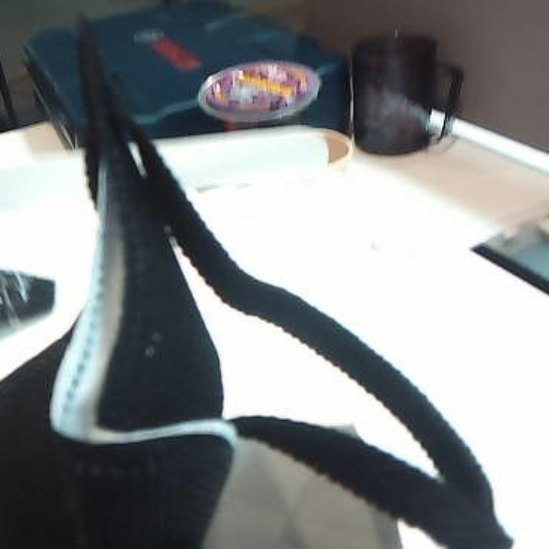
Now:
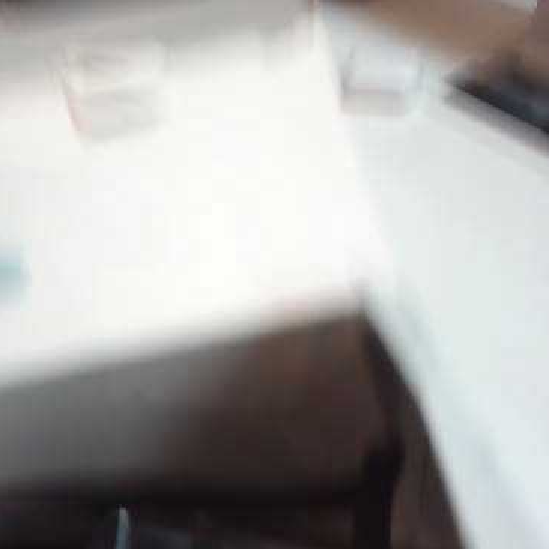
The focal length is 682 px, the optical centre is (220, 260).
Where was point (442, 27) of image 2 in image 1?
[472, 200]
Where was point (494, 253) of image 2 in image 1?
[512, 422]
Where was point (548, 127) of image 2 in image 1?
out of view
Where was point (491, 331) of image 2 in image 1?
[506, 503]
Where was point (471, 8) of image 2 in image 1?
[500, 184]
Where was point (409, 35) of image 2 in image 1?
[440, 204]
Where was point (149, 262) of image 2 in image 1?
hidden
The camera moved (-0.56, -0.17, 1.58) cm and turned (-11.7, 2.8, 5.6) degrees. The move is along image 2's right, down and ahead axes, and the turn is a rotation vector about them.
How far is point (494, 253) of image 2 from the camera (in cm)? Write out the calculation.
Same point in image 1: (512, 422)
Lens distortion: small
Without the rotation = (512, 422) rotated by (11.7, -2.8, -5.6) degrees = (474, 252)
Disparity in x = 474 - 494 = -20 px
Pixels from centre = 474 - 220 = 254 px
Depth = (focal length × move right - pixels from centre × move ahead) / disparity = (682 × (-0.56) - 254 × 1.58) / (-20) = (-381.92 - 401.32) / (-20) = -783.24 / (-20) = 39.2 cm
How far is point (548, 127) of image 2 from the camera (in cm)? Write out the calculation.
Same point in image 1: out of view, so can't triangulate
Estimated depth ≈ 45.6 cm
